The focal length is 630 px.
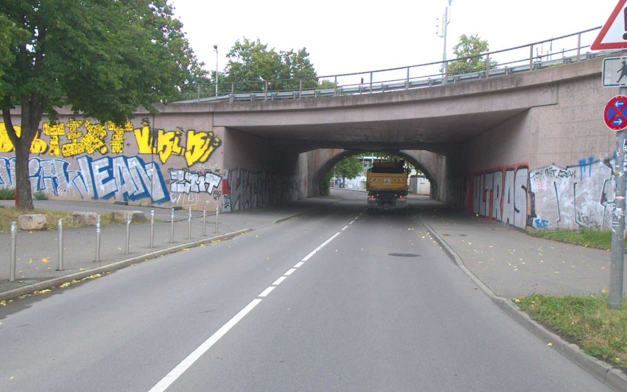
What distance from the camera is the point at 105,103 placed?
68.7 ft

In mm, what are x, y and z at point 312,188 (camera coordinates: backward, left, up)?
(-71281, 113, 835)

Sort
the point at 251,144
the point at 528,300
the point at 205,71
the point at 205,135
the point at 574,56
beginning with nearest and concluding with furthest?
the point at 528,300
the point at 574,56
the point at 205,135
the point at 251,144
the point at 205,71

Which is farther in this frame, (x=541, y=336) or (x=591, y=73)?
(x=591, y=73)

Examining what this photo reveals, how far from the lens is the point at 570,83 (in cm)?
2138

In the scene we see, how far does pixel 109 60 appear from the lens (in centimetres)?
1925

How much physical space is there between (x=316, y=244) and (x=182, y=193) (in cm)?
1778

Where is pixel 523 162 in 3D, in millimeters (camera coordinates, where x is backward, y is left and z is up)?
(-24402, -8182, 1251)

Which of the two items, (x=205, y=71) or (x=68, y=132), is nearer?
(x=68, y=132)

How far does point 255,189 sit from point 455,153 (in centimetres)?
1824

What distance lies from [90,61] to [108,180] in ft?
57.6

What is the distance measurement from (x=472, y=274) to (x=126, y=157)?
27659 millimetres

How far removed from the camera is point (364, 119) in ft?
97.6

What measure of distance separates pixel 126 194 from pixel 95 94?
579 inches

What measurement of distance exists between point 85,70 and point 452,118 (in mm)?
15179

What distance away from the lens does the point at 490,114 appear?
26.0 meters

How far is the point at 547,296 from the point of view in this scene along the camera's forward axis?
8531 mm

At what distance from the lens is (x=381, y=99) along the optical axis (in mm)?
28694

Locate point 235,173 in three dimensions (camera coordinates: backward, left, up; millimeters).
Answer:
(-36408, 4465, 1260)

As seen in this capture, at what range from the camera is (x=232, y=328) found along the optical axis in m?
7.36

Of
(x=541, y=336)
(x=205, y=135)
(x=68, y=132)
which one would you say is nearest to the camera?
(x=541, y=336)

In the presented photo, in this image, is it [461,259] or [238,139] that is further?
[238,139]

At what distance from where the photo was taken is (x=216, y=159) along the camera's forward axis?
112 feet
